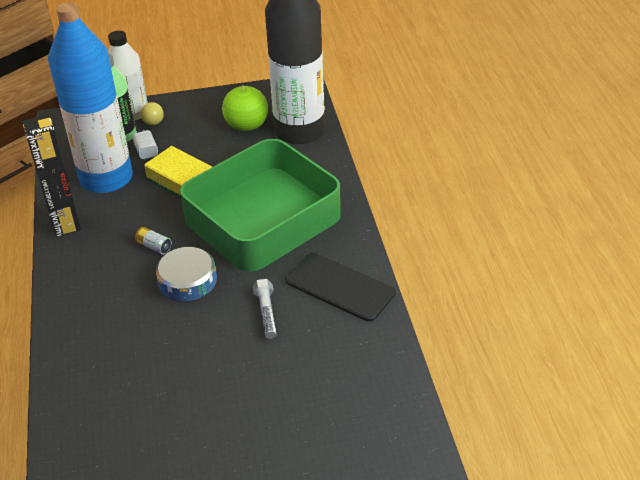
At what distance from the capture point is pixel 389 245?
2376 mm

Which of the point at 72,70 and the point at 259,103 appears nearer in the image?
the point at 72,70

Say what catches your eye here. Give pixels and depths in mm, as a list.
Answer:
- bolt (264, 295): 1373 mm
- box (51, 174): 1432 mm

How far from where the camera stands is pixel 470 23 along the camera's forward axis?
3.12m

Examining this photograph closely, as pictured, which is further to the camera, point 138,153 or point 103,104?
point 138,153

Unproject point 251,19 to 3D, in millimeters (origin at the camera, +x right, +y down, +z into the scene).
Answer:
(-223, -718, 3184)

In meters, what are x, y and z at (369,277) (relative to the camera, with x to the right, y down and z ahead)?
(0.071, 0.054, 1.409)

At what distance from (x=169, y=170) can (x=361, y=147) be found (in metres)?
1.16

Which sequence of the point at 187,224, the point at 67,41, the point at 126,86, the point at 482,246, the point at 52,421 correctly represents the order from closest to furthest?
the point at 52,421
the point at 67,41
the point at 187,224
the point at 126,86
the point at 482,246

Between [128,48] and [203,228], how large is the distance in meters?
0.39

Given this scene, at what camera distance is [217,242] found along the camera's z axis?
4.775 feet

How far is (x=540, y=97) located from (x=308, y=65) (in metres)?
1.42

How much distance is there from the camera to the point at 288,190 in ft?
5.14

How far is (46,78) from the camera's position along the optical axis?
2.60m

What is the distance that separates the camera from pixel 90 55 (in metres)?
1.43

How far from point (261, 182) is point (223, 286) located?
23.6 centimetres

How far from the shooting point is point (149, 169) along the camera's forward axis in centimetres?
157.7

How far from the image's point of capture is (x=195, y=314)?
4.522 feet
